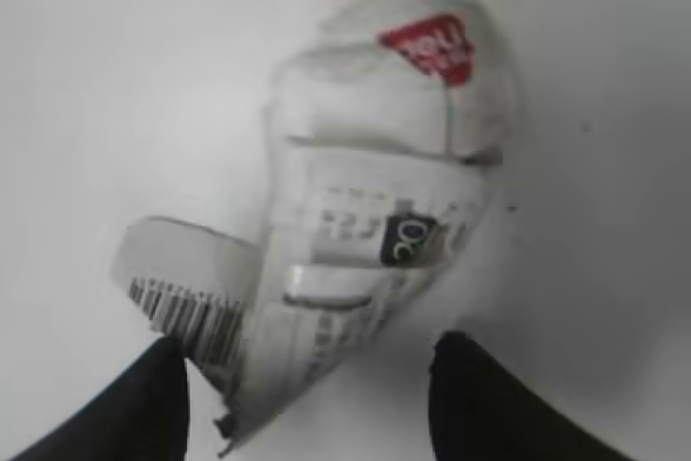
In the end effector's frame, the waste paper at (350, 211)'s up/down displacement from the approach line is 34 mm up.
The arm's lateral step to align the jaws with the waste paper at (350, 211) is 8 mm to the right.
Depth-wise, along the approach, the waste paper at (350, 211) lies in front of the fingers by 12 mm.
